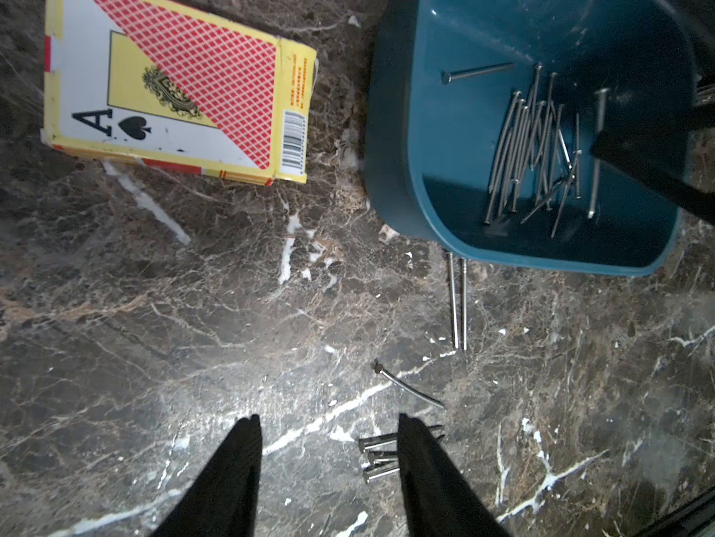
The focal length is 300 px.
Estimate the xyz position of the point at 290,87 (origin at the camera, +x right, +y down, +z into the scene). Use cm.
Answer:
(-3.4, -8.5, 14.6)

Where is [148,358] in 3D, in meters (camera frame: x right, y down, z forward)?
(-0.106, 0.043, 0.145)

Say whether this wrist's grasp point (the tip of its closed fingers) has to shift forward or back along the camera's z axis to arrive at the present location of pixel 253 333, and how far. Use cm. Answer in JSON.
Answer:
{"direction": "forward", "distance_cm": 7.2}

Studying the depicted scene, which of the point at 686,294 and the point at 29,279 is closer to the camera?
the point at 29,279

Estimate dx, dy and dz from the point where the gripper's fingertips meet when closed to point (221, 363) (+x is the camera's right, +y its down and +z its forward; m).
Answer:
(-0.067, 0.001, 0.066)

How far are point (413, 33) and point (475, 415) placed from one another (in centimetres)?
25.4

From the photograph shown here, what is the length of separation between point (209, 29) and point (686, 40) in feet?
0.98

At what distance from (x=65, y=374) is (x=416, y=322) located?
0.20 m

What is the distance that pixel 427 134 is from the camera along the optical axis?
0.684 feet

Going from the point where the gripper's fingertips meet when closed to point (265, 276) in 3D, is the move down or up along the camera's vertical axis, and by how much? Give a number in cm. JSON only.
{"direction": "up", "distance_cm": 4.4}

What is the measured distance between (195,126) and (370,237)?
0.376 ft

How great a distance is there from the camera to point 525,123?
0.811 ft

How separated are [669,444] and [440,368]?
1.338 feet

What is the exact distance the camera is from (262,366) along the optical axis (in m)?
0.17

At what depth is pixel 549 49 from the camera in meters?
0.24

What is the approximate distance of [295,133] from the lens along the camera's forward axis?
0.490 feet

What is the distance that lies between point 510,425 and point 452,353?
0.10 metres

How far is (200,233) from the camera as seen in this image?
5.95 inches

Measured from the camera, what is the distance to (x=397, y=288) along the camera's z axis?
0.696 feet

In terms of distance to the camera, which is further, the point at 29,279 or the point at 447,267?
the point at 447,267

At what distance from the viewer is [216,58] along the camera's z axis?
13.1cm

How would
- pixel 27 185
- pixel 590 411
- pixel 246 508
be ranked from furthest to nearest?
1. pixel 590 411
2. pixel 27 185
3. pixel 246 508

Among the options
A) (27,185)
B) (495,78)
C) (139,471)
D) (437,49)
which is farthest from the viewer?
(495,78)

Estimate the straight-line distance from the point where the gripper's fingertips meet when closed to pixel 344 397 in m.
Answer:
0.11

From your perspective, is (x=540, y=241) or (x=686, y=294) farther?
(x=686, y=294)

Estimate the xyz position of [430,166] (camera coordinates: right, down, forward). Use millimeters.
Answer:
(49, -66, 212)

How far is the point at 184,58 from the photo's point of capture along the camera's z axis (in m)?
0.12
